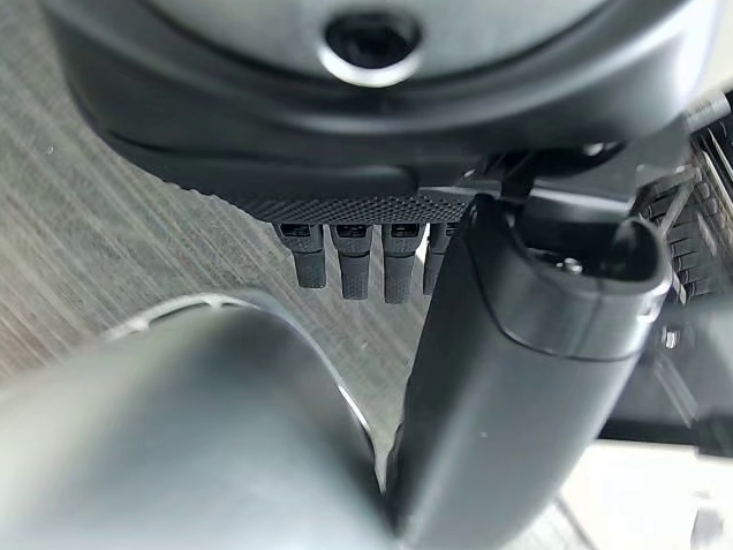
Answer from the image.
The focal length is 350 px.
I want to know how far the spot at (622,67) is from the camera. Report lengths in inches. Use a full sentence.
The spot at (622,67) sits 1.6 in from the camera.
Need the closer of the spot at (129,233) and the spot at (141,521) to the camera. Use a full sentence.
In this photo, of the spot at (129,233) and the spot at (141,521), the one closer to the camera is the spot at (141,521).
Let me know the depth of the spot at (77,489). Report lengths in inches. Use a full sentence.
The depth at the spot at (77,489) is 4.3 in.
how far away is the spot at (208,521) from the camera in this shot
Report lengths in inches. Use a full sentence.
Relative to the camera, the spot at (208,521) sits at a depth of 4.0 in.
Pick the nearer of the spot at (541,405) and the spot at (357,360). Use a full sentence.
Comparing the spot at (541,405) and the spot at (357,360), the smaller distance from the camera belongs to the spot at (541,405).
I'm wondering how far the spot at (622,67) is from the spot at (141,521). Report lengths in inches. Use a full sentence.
The real-world distance between the spot at (141,521) and the spot at (622,67) is approximately 5.7 in.
